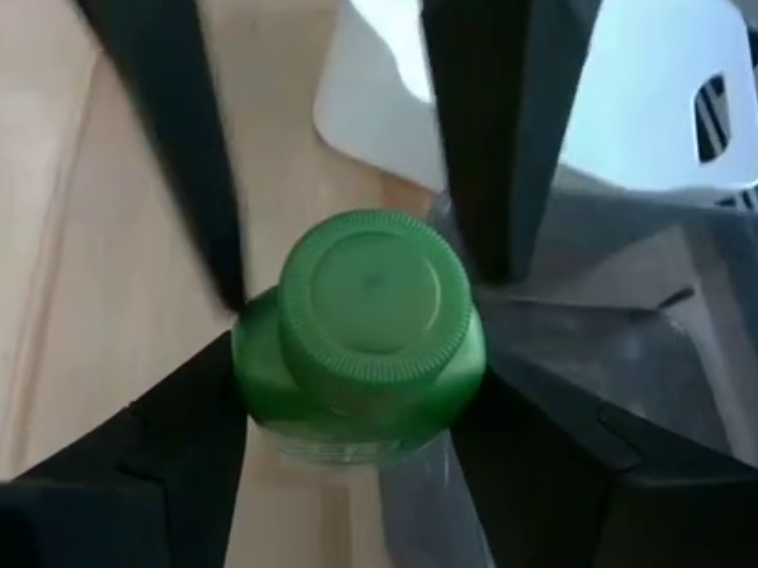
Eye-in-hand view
Operator: Could you work out the full three-part move from my fingertips to the green cap?
(1) left 0.4 cm, then up 2.1 cm, then back 2.8 cm
(2) left 0.4 cm, then down 2.1 cm, then back 2.8 cm
Robot: 1
